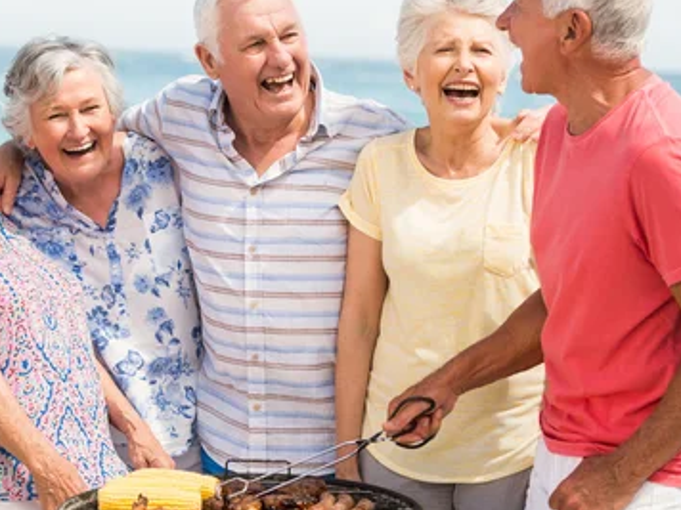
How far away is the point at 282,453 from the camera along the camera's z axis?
4.07m

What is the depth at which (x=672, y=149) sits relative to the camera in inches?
112

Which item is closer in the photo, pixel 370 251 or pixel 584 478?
pixel 584 478

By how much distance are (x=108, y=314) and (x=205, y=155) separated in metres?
0.57

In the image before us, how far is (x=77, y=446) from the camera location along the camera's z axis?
3.71 metres

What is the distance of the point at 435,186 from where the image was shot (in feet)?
12.5

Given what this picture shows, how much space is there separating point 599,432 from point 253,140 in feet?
4.79

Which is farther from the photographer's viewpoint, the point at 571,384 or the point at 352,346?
the point at 352,346

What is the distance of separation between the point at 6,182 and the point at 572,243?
1.82m

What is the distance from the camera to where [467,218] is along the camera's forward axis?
12.3 ft

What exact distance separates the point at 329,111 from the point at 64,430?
3.94 feet

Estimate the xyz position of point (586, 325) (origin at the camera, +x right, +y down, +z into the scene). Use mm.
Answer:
(546, 157, 3097)

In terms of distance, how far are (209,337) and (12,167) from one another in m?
0.79

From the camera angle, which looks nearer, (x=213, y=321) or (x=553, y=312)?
(x=553, y=312)

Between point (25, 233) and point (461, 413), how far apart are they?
1412 mm

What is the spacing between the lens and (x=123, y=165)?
419cm

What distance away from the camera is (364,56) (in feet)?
133

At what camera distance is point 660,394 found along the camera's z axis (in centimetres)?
307

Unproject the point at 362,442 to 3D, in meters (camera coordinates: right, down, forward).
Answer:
(0.06, 0.48, 3.53)

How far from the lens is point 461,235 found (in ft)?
12.2

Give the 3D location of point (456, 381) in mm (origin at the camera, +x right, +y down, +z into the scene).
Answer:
(303, 331, 3633)
